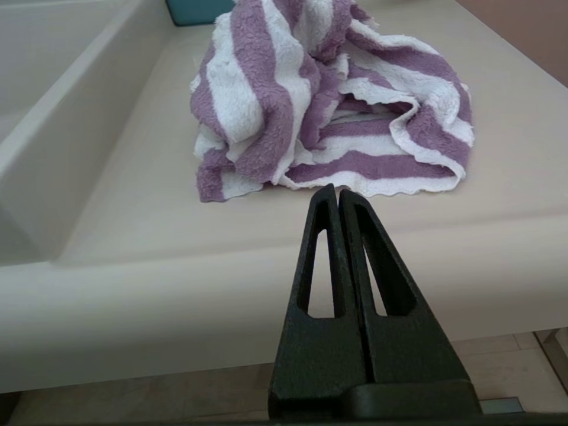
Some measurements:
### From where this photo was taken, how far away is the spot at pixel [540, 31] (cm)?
55.6 centimeters

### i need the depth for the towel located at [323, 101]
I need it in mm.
255 millimeters

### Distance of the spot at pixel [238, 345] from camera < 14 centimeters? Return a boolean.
False

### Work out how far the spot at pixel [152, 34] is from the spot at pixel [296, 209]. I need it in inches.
12.1 inches

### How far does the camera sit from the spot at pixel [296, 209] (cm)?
23.4 centimeters

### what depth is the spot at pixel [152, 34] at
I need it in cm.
42.4 centimeters

